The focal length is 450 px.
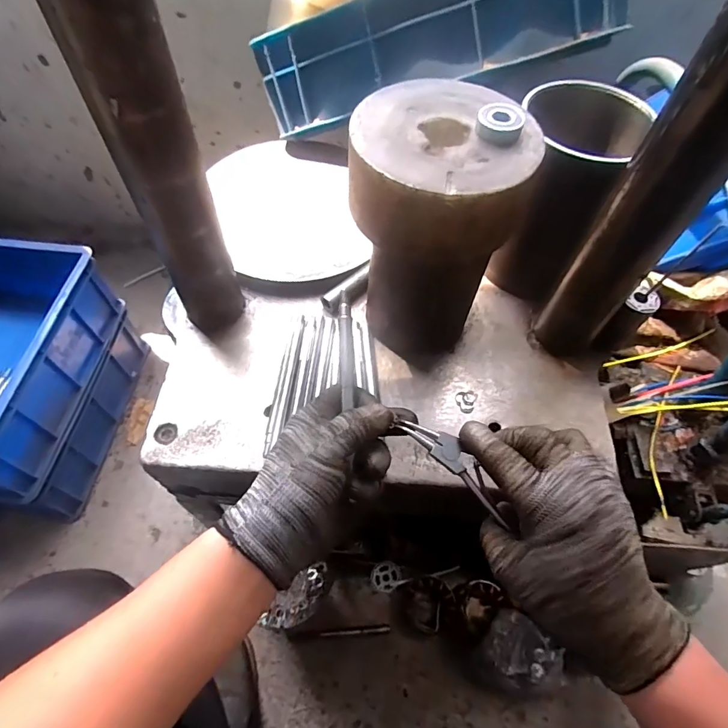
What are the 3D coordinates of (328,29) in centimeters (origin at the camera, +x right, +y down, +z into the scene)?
(-4.2, -40.0, 54.0)

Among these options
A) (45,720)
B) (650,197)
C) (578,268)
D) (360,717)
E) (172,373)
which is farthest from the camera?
(360,717)

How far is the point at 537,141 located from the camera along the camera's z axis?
0.340 meters

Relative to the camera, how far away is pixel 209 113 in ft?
3.057

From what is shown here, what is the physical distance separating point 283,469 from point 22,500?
0.609m

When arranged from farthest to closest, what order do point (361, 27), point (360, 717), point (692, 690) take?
point (360, 717) → point (361, 27) → point (692, 690)

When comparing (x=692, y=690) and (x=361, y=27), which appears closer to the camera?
(x=692, y=690)

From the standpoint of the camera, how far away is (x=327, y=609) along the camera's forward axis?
74.4cm

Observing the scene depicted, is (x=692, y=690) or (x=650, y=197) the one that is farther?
(x=650, y=197)

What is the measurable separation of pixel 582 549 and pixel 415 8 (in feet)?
1.884

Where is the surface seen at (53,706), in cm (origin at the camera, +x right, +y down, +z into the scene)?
(-16.9, 18.6, 24.6)

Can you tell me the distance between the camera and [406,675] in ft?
2.331

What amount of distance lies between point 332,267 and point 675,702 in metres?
0.464

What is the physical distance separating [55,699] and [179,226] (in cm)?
33.9

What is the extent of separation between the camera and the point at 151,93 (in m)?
0.301

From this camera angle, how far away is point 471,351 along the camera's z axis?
1.640 ft

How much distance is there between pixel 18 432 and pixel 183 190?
51.1 cm

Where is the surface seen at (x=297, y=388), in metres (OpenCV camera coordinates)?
(-0.066, 0.024, 0.448)

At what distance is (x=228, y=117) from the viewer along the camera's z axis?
3.036 feet

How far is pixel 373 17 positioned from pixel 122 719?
2.228 ft

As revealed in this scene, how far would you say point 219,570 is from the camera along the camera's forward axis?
28.6 cm

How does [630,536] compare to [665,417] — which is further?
[665,417]

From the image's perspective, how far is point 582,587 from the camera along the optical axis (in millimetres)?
267
